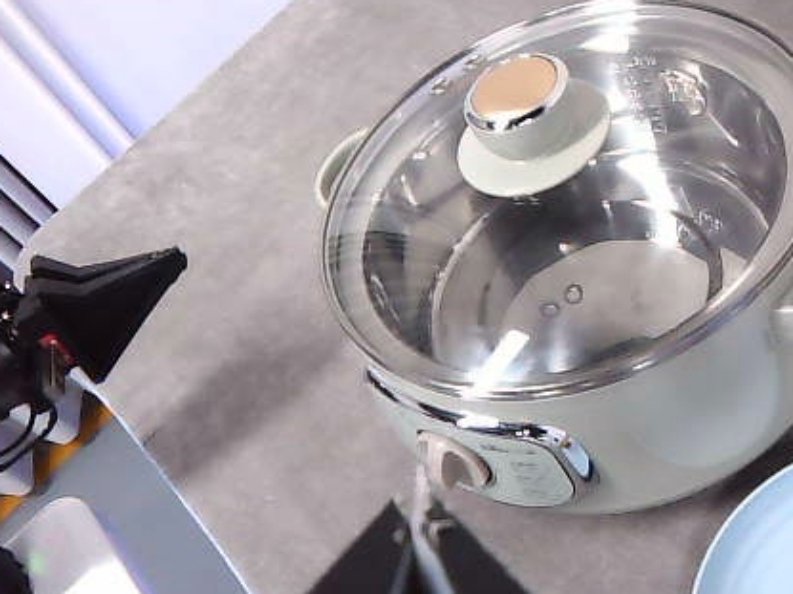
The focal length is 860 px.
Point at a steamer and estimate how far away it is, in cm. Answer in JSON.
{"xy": [707, 394], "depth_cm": 35.6}
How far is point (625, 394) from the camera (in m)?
0.34
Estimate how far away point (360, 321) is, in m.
0.41
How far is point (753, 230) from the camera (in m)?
0.42
